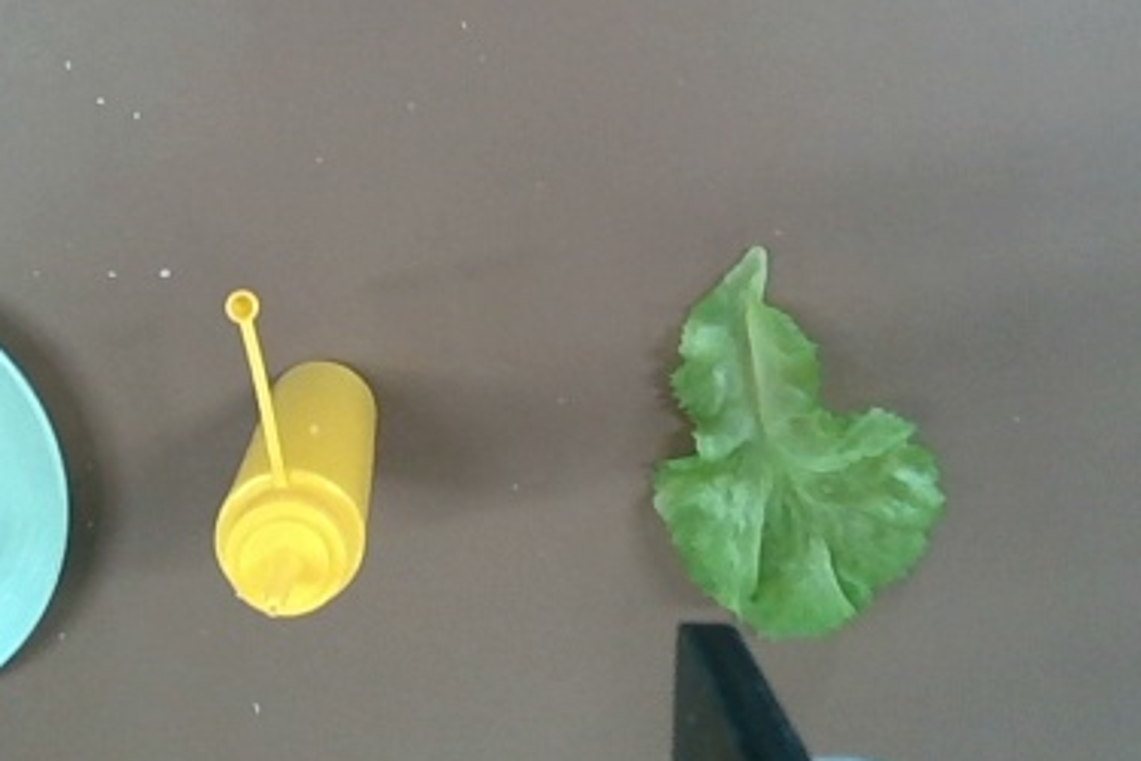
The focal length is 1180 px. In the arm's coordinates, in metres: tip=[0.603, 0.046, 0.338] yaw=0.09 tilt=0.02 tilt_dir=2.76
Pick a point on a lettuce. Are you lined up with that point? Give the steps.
Lettuce: pixel (780, 482)
Spot straight below the gripper: (402, 277)
Offset right in the picture ≈ 0.161 m
Offset up in the picture ≈ -0.089 m
Picture right, in the arm's axes = (cos(yaw), sin(yaw)) = (cos(0.09), sin(0.09)) = (0.996, 0.090)
Picture up, in the arm's axes = (-sin(yaw), cos(yaw)) = (-0.090, 0.996)
Move = offset right × picture right + offset up × picture up = 0.161 × (0.996, 0.090) + (-0.089) × (-0.090, 0.996) = (0.168, -0.074) m
Target = tip + move = (0.603, 0.046) + (0.168, -0.074) = (0.771, -0.028) m
Distance to move = √(0.168² + (-0.074)²) = 0.184 m
Lined up (within 0.02 m)? 0.184 ≥ 0.02, so no
